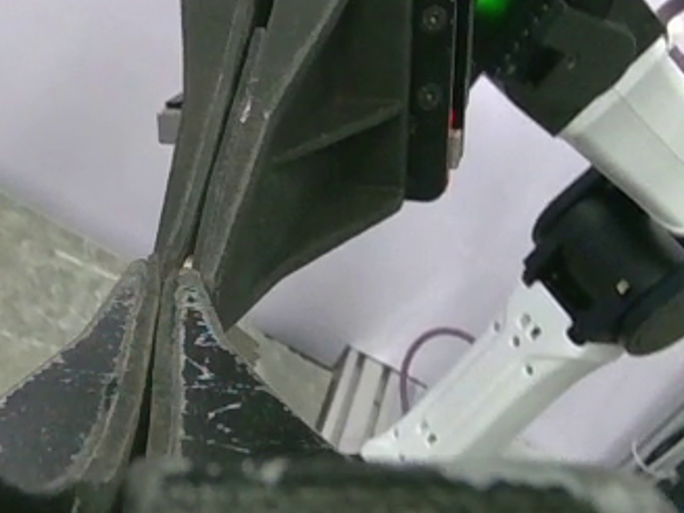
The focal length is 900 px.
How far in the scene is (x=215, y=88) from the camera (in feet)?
0.556

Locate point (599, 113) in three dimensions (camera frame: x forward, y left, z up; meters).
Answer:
(0.396, -0.107, 0.061)

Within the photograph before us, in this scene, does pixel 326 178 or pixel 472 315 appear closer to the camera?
pixel 326 178

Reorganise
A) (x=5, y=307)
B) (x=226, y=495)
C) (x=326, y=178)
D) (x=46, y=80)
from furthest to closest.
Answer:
(x=46, y=80) → (x=5, y=307) → (x=326, y=178) → (x=226, y=495)

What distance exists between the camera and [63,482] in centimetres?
6.4

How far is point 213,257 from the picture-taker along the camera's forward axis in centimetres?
15.5

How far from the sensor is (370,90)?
20.1 cm

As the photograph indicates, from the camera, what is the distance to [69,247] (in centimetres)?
91.5

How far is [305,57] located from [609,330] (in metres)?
0.406

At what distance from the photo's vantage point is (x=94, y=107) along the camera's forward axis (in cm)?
89.4

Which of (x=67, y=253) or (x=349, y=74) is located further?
(x=67, y=253)

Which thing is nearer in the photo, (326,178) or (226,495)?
(226,495)

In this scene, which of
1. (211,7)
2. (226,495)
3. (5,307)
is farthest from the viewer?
(5,307)

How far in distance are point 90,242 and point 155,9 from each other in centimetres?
26.1

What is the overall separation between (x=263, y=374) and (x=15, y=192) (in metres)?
0.344

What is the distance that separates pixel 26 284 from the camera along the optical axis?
84.7cm

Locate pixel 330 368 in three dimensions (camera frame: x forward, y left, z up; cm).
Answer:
(100.1, 1.7, -12.0)

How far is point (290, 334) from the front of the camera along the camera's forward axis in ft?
3.235

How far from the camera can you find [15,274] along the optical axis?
85.0 centimetres

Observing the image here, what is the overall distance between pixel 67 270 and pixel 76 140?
0.459ft

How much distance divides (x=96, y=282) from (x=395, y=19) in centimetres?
74.6

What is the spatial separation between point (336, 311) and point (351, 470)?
932mm

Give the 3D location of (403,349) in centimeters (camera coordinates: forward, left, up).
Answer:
(97.5, -6.0, -9.5)
